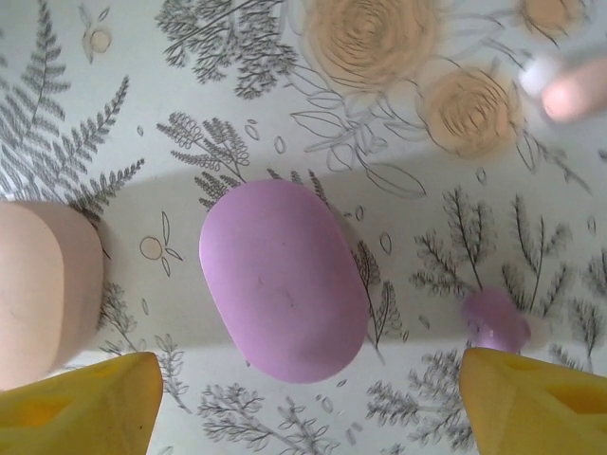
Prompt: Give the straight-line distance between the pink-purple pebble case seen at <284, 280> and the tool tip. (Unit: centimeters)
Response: 2.3 cm.

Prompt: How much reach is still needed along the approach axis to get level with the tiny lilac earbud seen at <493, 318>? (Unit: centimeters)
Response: 1.7 cm.

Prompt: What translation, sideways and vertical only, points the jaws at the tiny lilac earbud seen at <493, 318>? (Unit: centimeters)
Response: Right 5.4 cm, then up 0.2 cm.

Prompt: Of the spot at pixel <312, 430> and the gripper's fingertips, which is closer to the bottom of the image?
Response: The spot at pixel <312, 430>.

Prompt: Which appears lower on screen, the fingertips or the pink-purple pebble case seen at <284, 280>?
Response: The fingertips.

